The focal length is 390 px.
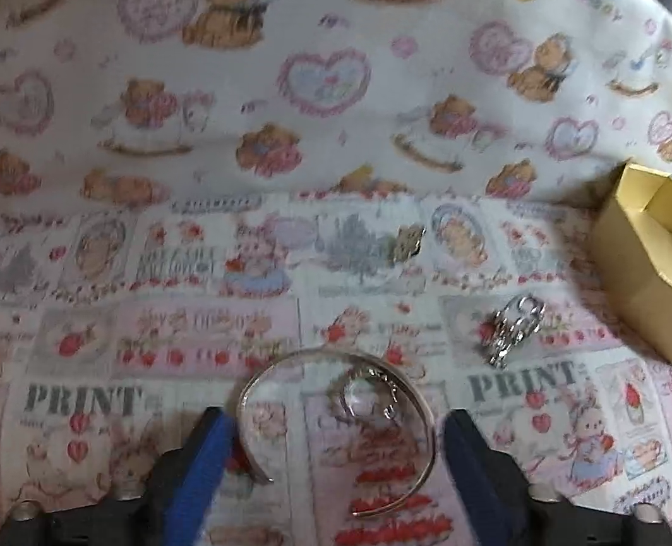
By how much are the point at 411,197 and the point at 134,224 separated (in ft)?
0.461

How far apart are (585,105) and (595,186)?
71 millimetres

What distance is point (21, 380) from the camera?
0.116 metres

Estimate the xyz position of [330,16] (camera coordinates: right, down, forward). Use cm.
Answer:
(-0.2, -9.6, 12.1)

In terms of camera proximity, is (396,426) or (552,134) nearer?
(396,426)

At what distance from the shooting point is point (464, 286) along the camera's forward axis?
6.67 inches

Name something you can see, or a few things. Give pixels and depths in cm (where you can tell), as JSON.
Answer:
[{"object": "silver bangle", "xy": [335, 429]}, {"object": "small ring", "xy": [367, 397]}, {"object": "printed cloth", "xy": [83, 334], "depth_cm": 13.3}, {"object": "small earring", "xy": [408, 242], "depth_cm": 18.0}, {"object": "gold box", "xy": [670, 265]}]

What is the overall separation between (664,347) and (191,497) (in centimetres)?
22.9

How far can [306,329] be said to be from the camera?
14.8 centimetres

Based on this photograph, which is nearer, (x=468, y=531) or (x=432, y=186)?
(x=468, y=531)

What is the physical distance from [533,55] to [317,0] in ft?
0.309

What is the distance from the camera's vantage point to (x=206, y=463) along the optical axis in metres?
0.085

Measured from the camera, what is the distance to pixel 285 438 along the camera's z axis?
121mm

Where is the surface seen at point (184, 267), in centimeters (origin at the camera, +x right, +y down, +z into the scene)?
(-6.5, -0.3, 15.7)

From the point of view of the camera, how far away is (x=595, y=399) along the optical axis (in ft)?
0.453

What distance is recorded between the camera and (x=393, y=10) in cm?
12.1

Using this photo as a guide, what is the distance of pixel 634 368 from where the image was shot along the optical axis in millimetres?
150

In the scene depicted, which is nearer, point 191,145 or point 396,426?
point 396,426
